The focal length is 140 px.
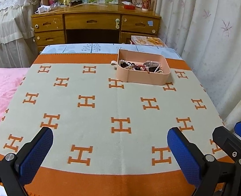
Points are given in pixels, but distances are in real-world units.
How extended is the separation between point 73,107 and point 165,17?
3.544 ft

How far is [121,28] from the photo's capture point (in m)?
1.054

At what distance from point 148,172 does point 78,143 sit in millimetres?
160

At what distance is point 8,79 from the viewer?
0.549 meters

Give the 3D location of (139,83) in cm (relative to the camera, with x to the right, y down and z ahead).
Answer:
(6.1, -4.5, 42.6)

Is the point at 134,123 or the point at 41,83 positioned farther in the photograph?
the point at 41,83

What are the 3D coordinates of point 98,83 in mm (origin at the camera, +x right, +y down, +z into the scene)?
(-66, -45, 411)

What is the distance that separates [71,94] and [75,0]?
4.817ft

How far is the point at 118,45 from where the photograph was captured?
0.608 m

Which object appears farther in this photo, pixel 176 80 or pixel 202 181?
pixel 176 80

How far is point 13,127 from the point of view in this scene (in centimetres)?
26.5

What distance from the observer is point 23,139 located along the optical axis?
251mm

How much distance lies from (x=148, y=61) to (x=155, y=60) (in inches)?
1.27

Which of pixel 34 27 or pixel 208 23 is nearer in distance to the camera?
pixel 208 23

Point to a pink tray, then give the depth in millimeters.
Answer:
[150,78], 412 millimeters

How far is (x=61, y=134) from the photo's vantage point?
0.281m

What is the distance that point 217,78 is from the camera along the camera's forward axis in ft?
1.595

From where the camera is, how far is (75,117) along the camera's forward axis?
317 mm
